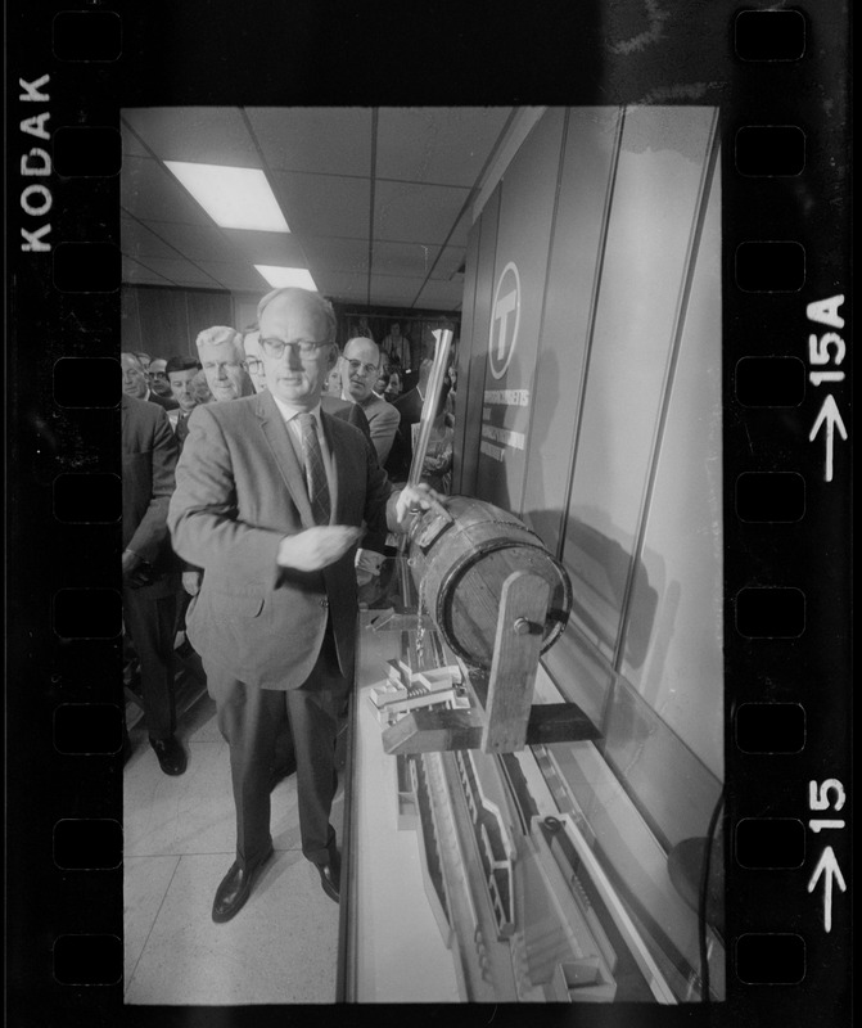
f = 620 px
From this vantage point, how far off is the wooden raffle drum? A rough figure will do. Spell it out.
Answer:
one hundred forty-five centimetres
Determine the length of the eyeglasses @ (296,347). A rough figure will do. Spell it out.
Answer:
sixteen centimetres
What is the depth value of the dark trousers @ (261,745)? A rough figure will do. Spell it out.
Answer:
one hundred fifty-four centimetres
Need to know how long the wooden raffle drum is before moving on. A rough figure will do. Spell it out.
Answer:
fifty-eight centimetres
